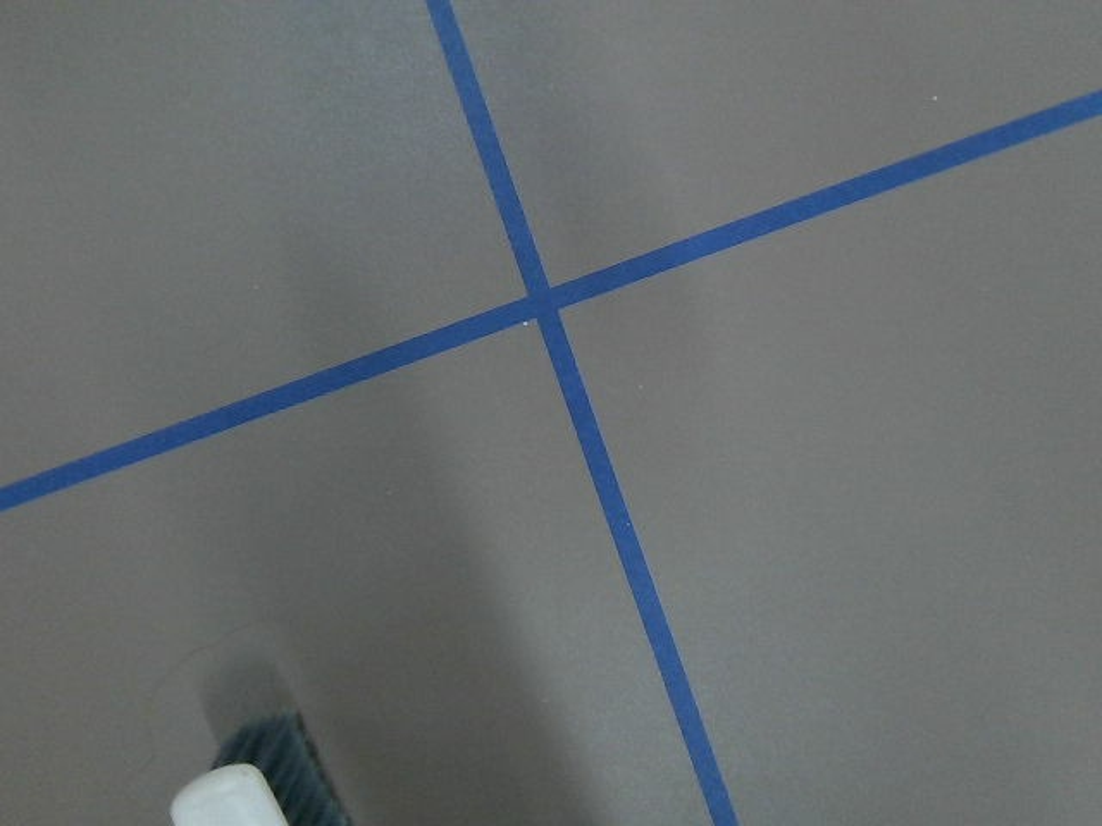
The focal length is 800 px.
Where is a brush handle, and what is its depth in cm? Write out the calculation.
Position in the image: (231, 795)
Endpoints: (176, 795), (272, 795)
Apparent size = 272 - 176 = 96 px
Actual size ≈ 3.6 cm
Depth = focal length · actual size / apparent size = 800 · 3.6 / 96 = 30.0 cm
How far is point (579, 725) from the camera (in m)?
0.344
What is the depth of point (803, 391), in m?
0.339
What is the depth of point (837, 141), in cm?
33.7
